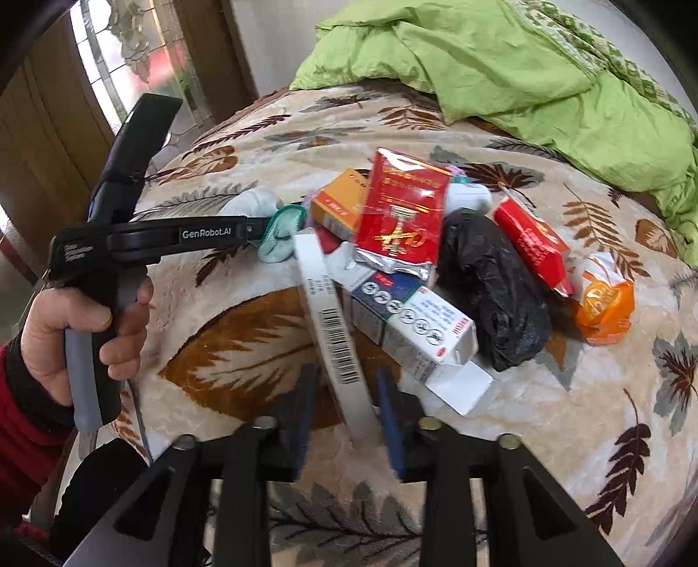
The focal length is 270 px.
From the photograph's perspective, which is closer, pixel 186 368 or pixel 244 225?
pixel 244 225

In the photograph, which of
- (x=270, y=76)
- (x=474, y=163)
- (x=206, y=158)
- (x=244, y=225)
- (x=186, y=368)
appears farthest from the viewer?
(x=270, y=76)

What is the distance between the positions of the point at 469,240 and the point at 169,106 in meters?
0.20

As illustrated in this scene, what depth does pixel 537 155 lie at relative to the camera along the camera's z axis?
29.7 centimetres

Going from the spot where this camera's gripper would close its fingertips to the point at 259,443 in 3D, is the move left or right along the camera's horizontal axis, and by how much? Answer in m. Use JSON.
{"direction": "left", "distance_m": 0.025}

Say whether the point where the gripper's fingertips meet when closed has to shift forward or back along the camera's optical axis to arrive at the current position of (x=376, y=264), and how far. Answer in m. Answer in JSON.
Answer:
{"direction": "forward", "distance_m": 0.031}

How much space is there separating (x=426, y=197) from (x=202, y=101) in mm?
993

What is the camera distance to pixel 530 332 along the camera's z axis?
0.13m

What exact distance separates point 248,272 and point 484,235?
0.601 ft

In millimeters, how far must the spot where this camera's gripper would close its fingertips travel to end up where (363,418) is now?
27

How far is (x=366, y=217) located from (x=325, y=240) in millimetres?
52

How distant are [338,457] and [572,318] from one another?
209 mm

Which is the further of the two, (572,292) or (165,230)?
(572,292)

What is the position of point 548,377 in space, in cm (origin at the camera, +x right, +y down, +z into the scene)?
(14.5, 5.4, 14.4)

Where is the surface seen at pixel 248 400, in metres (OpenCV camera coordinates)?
(-0.063, 0.065, 0.158)

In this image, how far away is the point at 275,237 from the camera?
21.0 cm

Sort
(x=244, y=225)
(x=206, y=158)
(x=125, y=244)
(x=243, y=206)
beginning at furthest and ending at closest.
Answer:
(x=206, y=158) → (x=243, y=206) → (x=244, y=225) → (x=125, y=244)

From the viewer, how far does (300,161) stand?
1.023 ft

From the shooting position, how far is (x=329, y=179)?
0.28 meters

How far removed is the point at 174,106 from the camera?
10.0 centimetres

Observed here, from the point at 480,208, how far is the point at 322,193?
13.1 centimetres

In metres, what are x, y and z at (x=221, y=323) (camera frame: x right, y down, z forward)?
(-0.095, 0.017, 0.192)

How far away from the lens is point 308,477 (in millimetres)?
130

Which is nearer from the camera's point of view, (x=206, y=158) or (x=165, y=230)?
(x=165, y=230)

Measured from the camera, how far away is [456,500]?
0.04 m

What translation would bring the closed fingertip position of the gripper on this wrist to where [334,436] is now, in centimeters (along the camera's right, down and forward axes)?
(-0.7, 4.3, 1.4)

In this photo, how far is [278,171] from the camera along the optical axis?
0.31 metres
